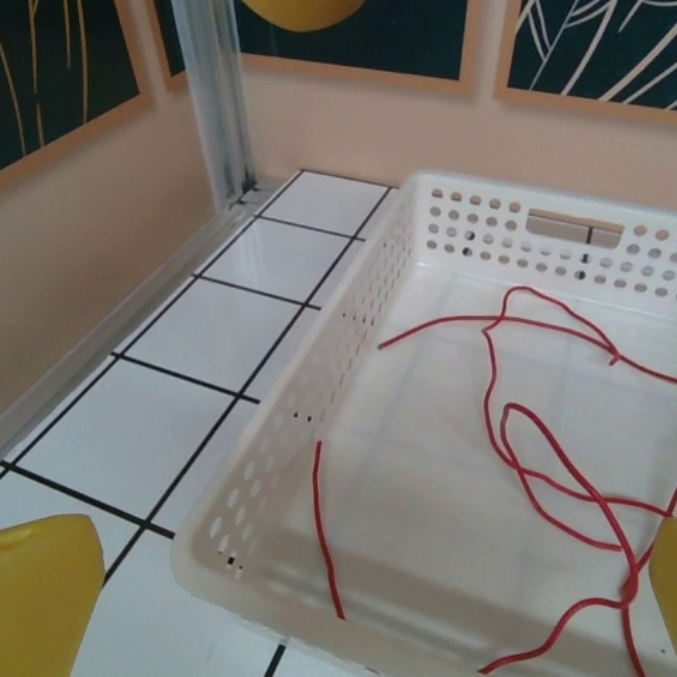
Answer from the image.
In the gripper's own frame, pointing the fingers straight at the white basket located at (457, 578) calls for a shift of 0.043 m right and 0.161 m down.
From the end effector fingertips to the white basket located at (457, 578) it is 0.212 m.
